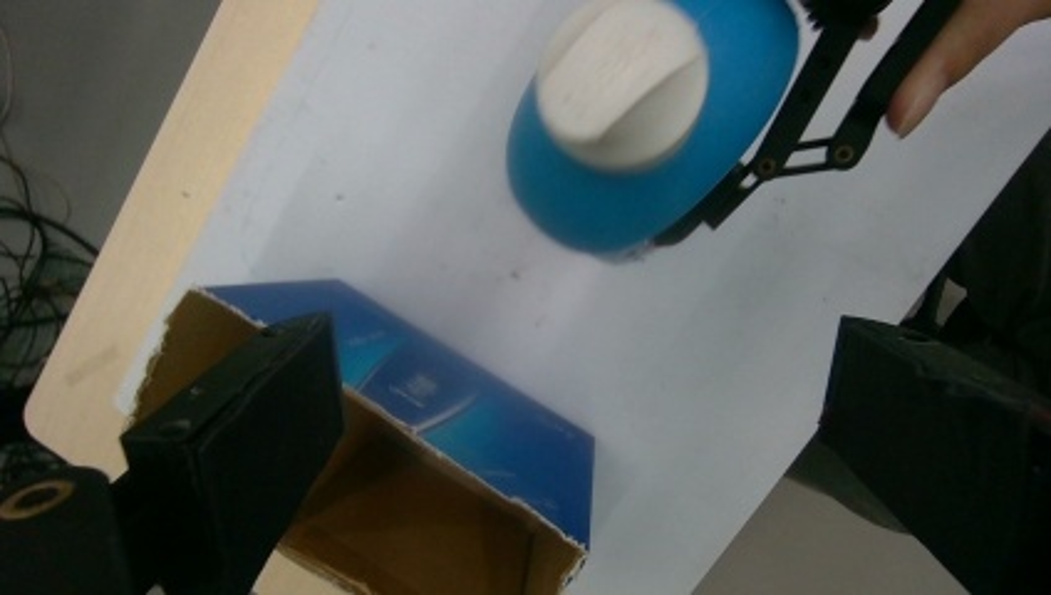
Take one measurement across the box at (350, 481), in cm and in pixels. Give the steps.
Real size ≈ 16.9 cm
Opposite edges: (300, 563), (435, 343)
Size in the image = √((435 - 300)² + (563 - 343)²) = 258 px
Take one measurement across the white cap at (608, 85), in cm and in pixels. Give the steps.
Real size ≈ 3.1 cm
Opposite edges: (539, 85), (705, 85)
Size in the image = 705 - 539 = 166 px
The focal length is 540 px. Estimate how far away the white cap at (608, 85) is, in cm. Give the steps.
Distance from the camera = focal length × real size / size in the image = 540 × 3.1 / 166 = 10.1 cm
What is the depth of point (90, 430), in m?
0.506
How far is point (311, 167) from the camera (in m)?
0.435
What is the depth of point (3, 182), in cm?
124.1
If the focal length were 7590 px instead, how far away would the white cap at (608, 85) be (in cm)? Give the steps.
Distance from the camera = focal length × real size / size in the image = 7590 × 3.1 / 166 = 141.7 cm
